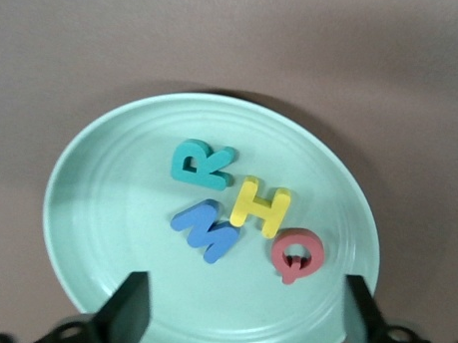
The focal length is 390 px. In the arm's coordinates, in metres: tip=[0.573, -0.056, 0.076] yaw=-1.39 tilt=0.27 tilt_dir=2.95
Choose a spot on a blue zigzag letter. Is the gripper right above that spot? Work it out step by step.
Blue zigzag letter: at (221, 237)
Spot straight below the gripper: (265, 219)
Offset right in the image: about -0.028 m
Offset up in the image: about -0.015 m
Image right, in the arm's axes = (cos(yaw), sin(yaw)) = (cos(-1.39), sin(-1.39)) = (0.180, -0.984)
Image up, in the arm's axes = (-sin(yaw), cos(yaw)) = (0.984, 0.180)
Move = offset right * image right + offset up * image up = -0.028 * (0.180, -0.984) + (-0.015) * (0.984, 0.180) = (-0.020, 0.025) m
Goal = tip + move = (0.573, -0.056) + (-0.020, 0.025) = (0.553, -0.031) m
Distance to move = sqrt((-0.020)^2 + 0.025^2) = 0.032 m
Lined up (within 0.02 m)? 0.032 >= 0.02, so no
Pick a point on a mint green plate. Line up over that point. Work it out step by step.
Mint green plate: at (229, 323)
Spot straight below the gripper: (265, 219)
Offset right in the image: about -0.027 m
Offset up in the image: about -0.088 m
Image right, in the arm's axes = (cos(yaw), sin(yaw)) = (cos(-1.39), sin(-1.39)) = (0.180, -0.984)
Image up, in the arm's axes = (-sin(yaw), cos(yaw)) = (0.984, 0.180)
Move = offset right * image right + offset up * image up = -0.027 * (0.180, -0.984) + (-0.088) * (0.984, 0.180) = (-0.091, 0.011) m
Goal = tip + move = (0.573, -0.056) + (-0.091, 0.011) = (0.482, -0.045) m
Distance to move = sqrt((-0.091)^2 + 0.011^2) = 0.092 m
Lined up to begin with (within 0.02 m)? 0.092 >= 0.02, so no
